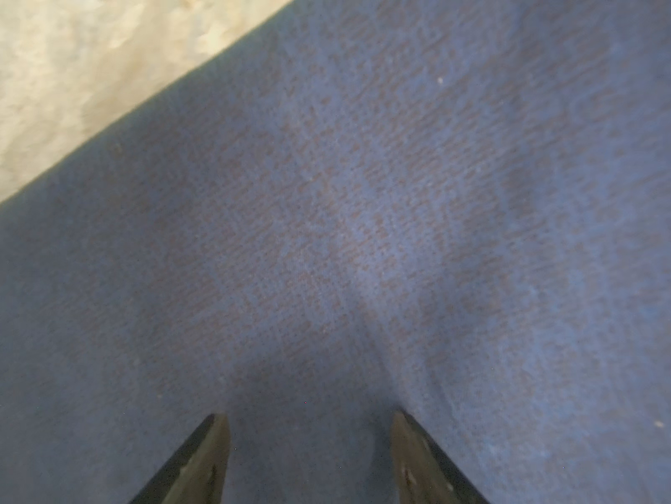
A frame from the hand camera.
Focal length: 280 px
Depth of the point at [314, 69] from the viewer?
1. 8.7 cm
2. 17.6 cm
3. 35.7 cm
1
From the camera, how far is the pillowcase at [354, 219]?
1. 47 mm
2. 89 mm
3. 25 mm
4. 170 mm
2
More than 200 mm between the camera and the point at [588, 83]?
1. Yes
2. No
2
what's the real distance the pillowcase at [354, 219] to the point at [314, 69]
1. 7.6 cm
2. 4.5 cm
2
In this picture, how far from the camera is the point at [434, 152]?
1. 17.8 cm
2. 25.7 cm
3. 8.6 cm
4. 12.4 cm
3
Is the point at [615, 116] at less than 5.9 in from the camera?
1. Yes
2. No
1
